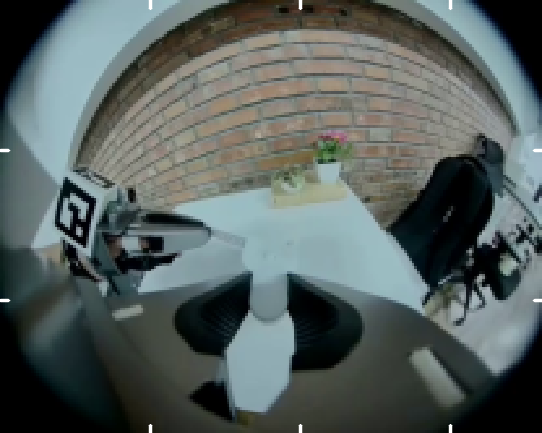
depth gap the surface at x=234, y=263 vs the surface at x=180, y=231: 14.9 cm
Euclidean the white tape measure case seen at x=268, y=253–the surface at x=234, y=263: 19.1 cm
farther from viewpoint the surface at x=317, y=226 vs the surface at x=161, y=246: the surface at x=317, y=226
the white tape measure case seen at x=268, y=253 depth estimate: 12.3 cm
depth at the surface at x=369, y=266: 20.2 cm
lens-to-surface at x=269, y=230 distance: 33.6 cm
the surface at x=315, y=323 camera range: 6.8 cm
